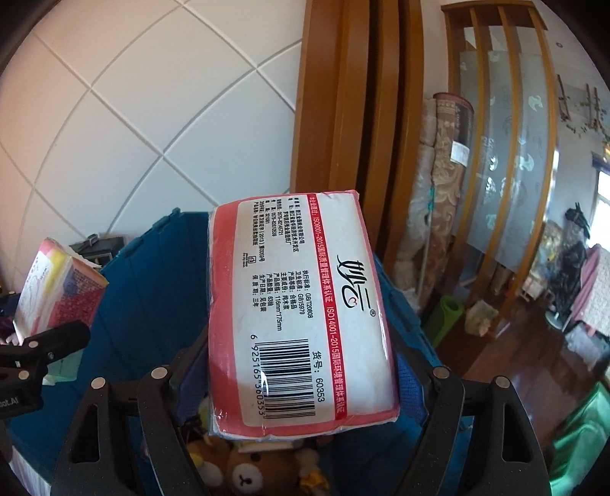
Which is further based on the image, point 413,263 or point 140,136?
point 413,263

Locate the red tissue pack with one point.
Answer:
[301, 321]

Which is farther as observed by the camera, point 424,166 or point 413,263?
point 413,263

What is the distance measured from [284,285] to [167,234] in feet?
1.31

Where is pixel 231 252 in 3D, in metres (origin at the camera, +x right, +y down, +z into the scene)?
(-0.032, -0.004, 0.104)

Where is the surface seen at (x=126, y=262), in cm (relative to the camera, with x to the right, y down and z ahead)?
(-25.2, 0.3, 26.8)

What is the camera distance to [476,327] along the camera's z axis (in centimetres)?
85.4

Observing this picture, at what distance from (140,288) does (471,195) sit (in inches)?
49.94

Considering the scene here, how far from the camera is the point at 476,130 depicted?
742 mm

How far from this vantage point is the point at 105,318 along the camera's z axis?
210 mm

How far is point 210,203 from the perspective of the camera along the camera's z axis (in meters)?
0.71

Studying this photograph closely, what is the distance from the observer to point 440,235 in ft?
2.97

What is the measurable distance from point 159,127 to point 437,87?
1201 mm

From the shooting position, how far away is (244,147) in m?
0.67

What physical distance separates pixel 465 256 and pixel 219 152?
4.090 ft

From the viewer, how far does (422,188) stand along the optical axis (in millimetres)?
833

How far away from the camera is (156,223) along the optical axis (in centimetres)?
37.2

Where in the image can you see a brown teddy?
(244, 473)

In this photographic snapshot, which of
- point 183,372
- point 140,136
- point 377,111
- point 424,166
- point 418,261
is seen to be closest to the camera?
point 183,372
